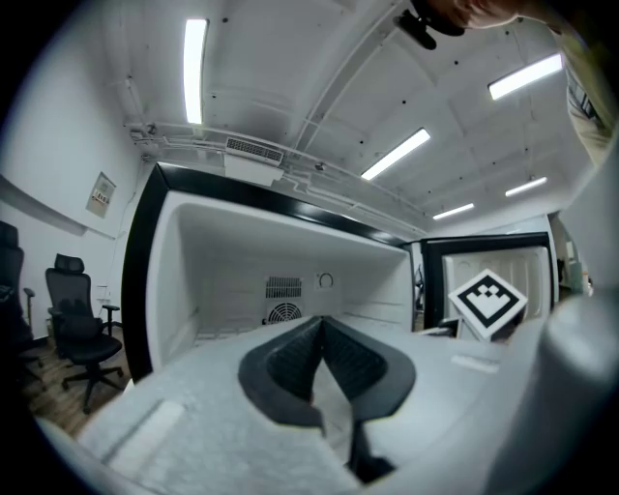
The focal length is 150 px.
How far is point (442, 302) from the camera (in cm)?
21.6
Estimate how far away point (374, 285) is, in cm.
33.0
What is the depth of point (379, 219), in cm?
401.1
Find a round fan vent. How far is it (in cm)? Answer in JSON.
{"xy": [284, 310], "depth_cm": 31.7}
